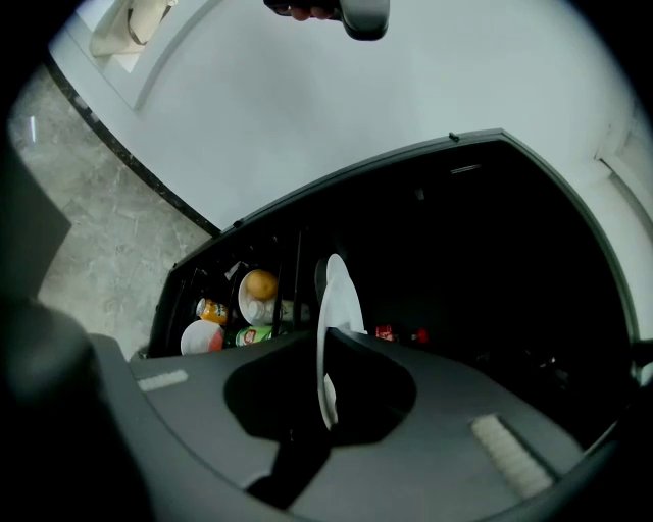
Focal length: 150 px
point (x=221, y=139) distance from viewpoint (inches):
13.6
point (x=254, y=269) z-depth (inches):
15.1
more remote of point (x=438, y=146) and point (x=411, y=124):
point (x=411, y=124)
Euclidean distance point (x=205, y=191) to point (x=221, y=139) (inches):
9.3
